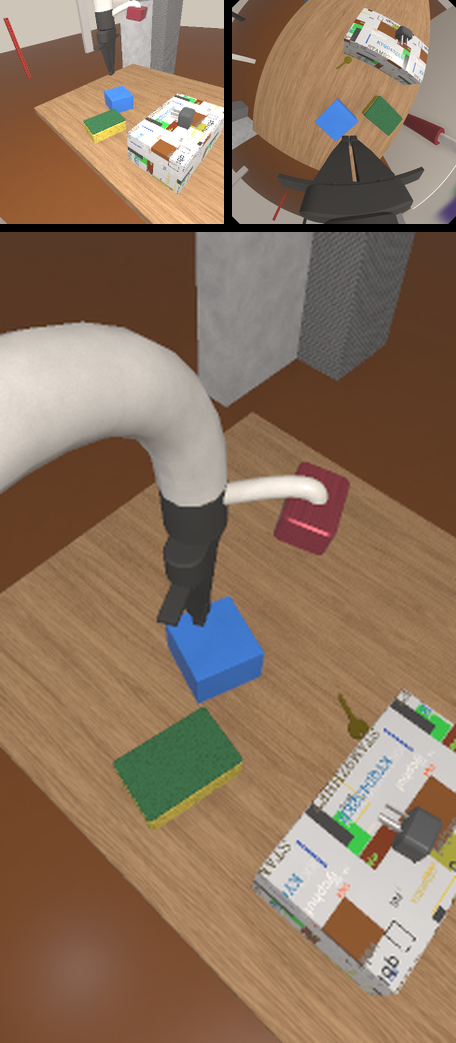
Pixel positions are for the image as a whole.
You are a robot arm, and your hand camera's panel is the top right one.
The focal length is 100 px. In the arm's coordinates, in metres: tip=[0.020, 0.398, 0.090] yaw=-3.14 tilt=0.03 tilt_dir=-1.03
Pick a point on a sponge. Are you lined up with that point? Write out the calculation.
Sponge: at (382, 114)
Going straight down, the gripper lands at: (347, 123)
Gap right in the picture ≈ 0.090 m
Gap up in the picture ≈ 0.015 m
Picture right, in the arm's axes = (cos(yaw), sin(yaw)) = (cos(-3.14), sin(-3.14)) = (-1.000, -0.002)
Picture up, in the arm's axes = (-sin(yaw), cos(yaw)) = (0.002, -1.000)
Move = gap right * picture right + gap up * picture up = 0.090 * (-1.000, -0.002) + 0.015 * (0.002, -1.000) = (-0.090, -0.015) m
Target = tip + move = (0.020, 0.398) + (-0.090, -0.015) = (-0.070, 0.383) m
Length of the move = sqrt((-0.090)^2 + (-0.015)^2) = 0.091 m
Lined up (within 0.02 m)? 0.091 >= 0.02, so no
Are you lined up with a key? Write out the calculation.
Key: at (345, 61)
Going straight down, the gripper lands at: (347, 123)
Gap right in the picture ≈ -0.002 m
Gap up in the picture ≈ 0.159 m
Picture right, in the arm's axes = (cos(yaw), sin(yaw)) = (cos(-3.14), sin(-3.14)) = (-1.000, -0.002)
Picture up, in the arm's axes = (-sin(yaw), cos(yaw)) = (0.002, -1.000)
Move = gap right * picture right + gap up * picture up = -0.002 * (-1.000, -0.002) + 0.159 * (0.002, -1.000) = (0.002, -0.159) m
Target = tip + move = (0.020, 0.398) + (0.002, -0.159) = (0.022, 0.239) m
Length of the move = sqrt(0.002^2 + (-0.159)^2) = 0.159 m
Lined up (within 0.02 m)? 0.159 >= 0.02, so no
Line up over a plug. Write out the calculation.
Plug: at (403, 34)
Going straight down, the gripper lands at: (347, 123)
Gap right in the picture ≈ 0.114 m
Gap up in the picture ≈ 0.201 m
Picture right, in the arm's axes = (cos(yaw), sin(yaw)) = (cos(-3.14), sin(-3.14)) = (-1.000, -0.002)
Picture up, in the arm's axes = (-sin(yaw), cos(yaw)) = (0.002, -1.000)
Move = gap right * picture right + gap up * picture up = 0.114 * (-1.000, -0.002) + 0.201 * (0.002, -1.000) = (-0.114, -0.201) m
Target = tip + move = (0.020, 0.398) + (-0.114, -0.201) = (-0.094, 0.197) m
Length of the move = sqrt((-0.114)^2 + (-0.201)^2) = 0.231 m
Lined up before the move (within 0.02 m)? 0.231 >= 0.02, so no
